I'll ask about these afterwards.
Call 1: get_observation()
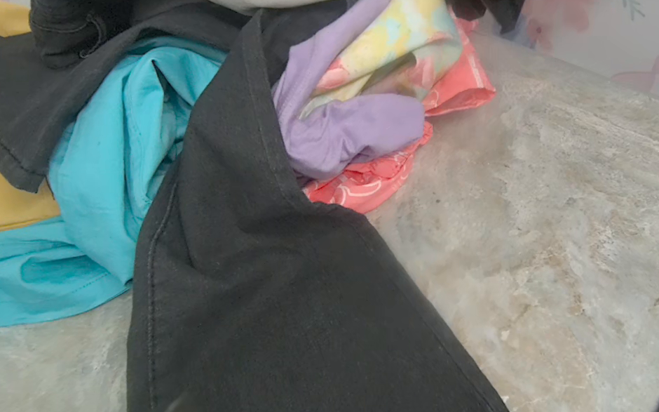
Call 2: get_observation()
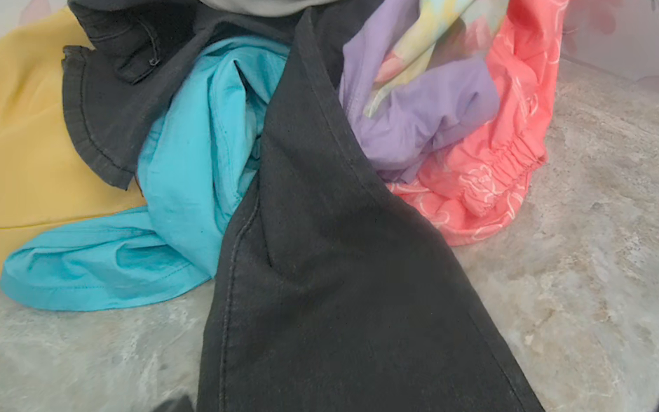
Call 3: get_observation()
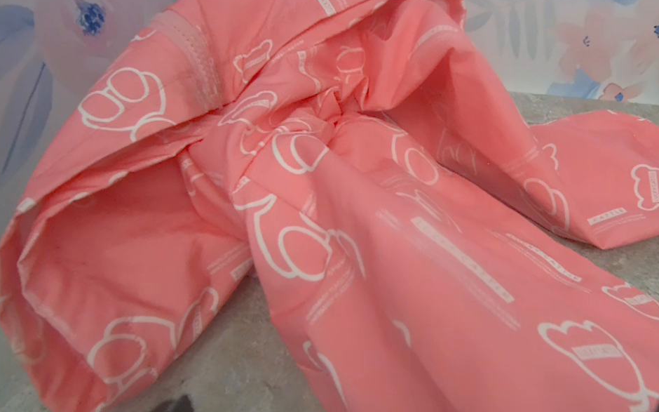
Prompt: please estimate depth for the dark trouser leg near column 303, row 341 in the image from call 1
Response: I'd estimate 342 millimetres.

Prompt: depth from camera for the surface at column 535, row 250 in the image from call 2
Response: About 361 millimetres from the camera.

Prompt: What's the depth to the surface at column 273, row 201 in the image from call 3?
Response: It's roughly 200 millimetres from the lens.

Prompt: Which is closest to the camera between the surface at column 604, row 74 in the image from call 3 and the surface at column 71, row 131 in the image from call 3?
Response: Should be the surface at column 71, row 131 in the image from call 3.

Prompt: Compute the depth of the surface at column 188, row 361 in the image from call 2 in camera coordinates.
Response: It's roughly 362 millimetres from the lens.

